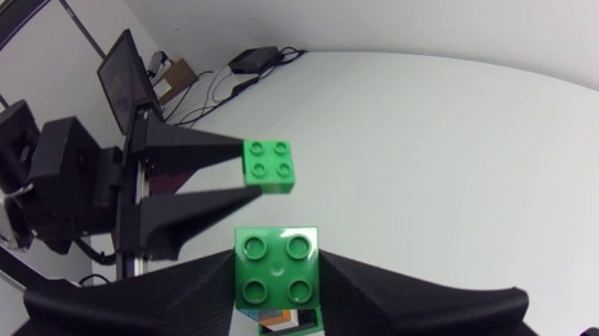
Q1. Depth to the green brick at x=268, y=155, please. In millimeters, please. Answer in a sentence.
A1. Looking through the camera, the green brick at x=268, y=155 is about 192 millimeters away.

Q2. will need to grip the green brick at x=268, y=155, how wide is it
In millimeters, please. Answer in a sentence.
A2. The width across the green brick at x=268, y=155 works out to 32 millimeters.

